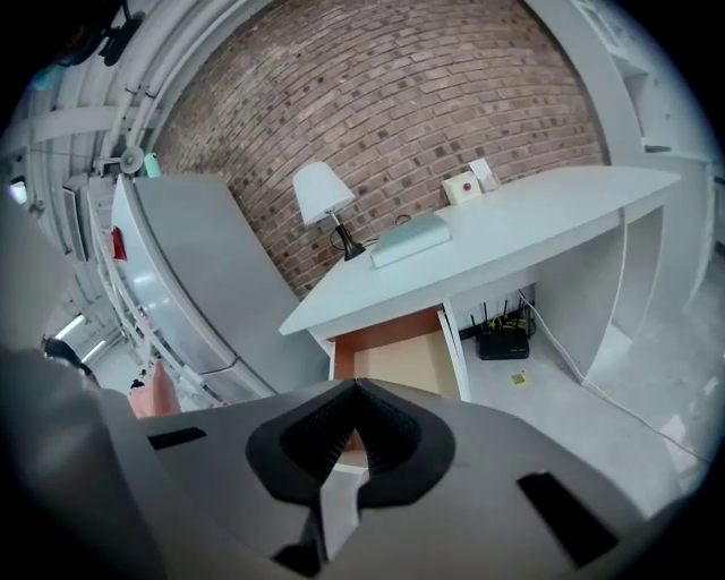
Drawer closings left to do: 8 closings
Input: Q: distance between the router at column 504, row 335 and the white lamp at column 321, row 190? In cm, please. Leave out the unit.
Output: 105.1
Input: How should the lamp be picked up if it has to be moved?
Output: Grip it by its dark base or stem rather than the shade, and keep its cord from snagging.
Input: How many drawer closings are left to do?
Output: There are 8 closings left to do.
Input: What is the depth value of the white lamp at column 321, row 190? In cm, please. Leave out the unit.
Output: 47.4
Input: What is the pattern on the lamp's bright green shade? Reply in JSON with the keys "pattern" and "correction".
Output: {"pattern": null, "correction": "The lamp's shade is plain white, not bright green."}
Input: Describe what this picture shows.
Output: A gripper's wide-angle view shows a white desk with an open drawer, a lamp on top and a black router beneath, next to a grey fridge-like cabinet and a brick wall.
